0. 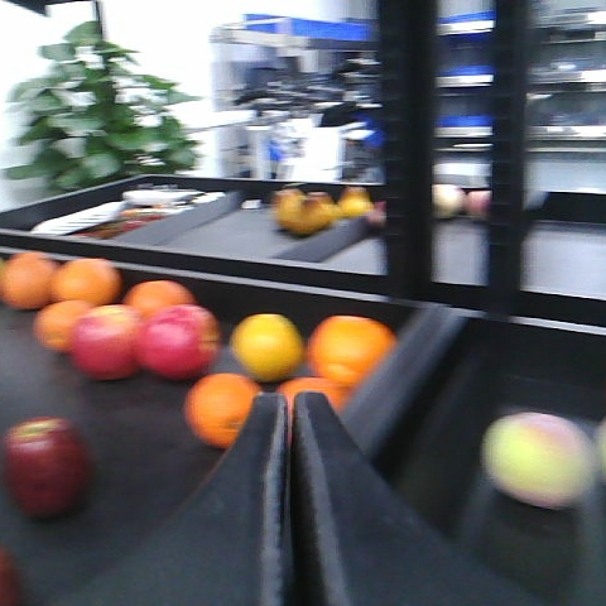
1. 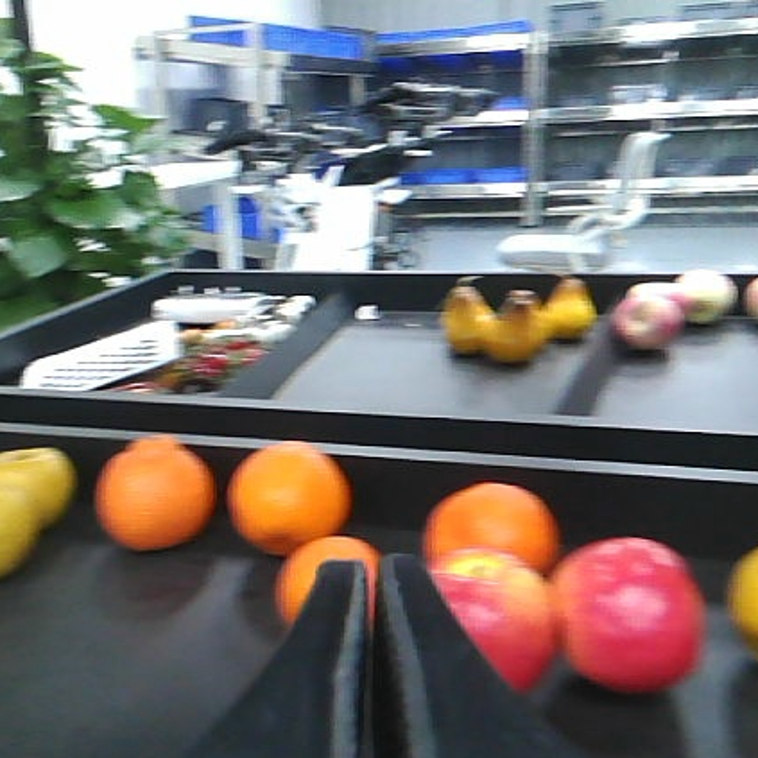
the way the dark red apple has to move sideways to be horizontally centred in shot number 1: left.
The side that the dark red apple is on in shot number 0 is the left.
